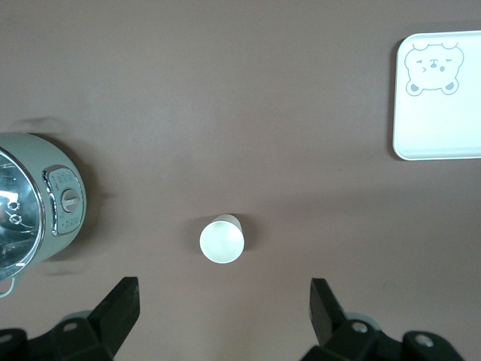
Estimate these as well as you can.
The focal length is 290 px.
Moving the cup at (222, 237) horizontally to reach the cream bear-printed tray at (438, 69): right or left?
right
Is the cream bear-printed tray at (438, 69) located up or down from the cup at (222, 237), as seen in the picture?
up
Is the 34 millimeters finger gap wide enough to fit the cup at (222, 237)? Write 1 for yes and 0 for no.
0
